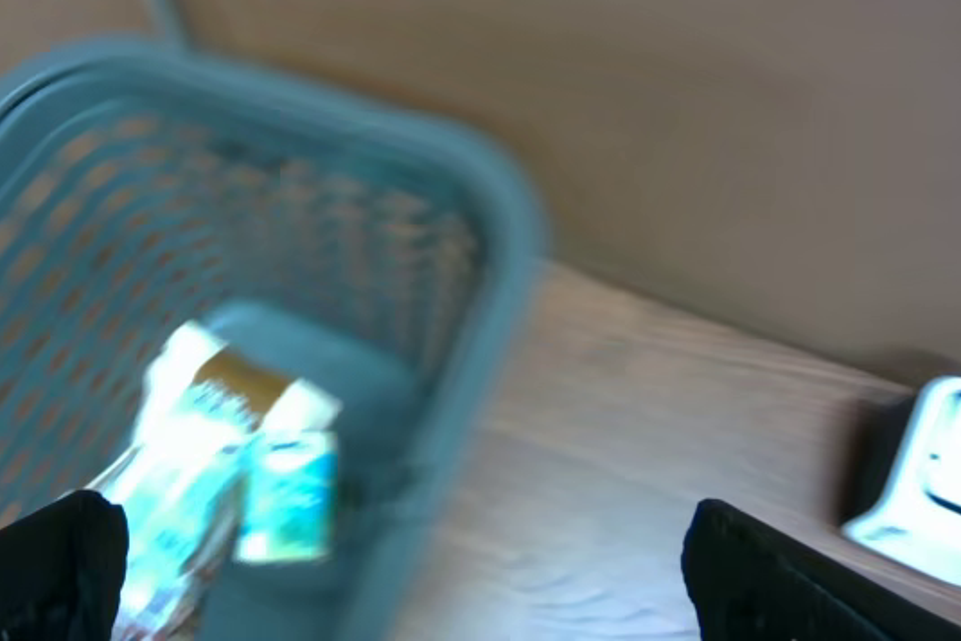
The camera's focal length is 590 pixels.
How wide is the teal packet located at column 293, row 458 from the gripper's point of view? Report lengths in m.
0.05 m
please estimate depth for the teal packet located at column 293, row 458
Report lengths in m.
0.36 m
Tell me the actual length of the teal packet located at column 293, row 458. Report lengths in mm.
75 mm
